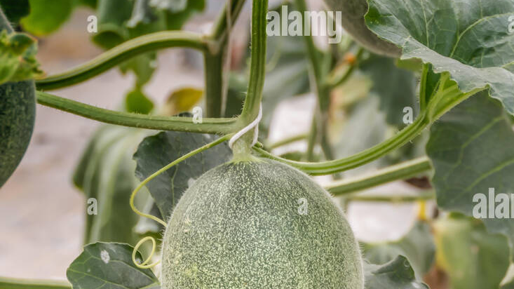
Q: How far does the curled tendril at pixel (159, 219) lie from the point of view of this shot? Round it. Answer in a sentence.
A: Looking through the camera, the curled tendril at pixel (159, 219) is about 94 centimeters away.
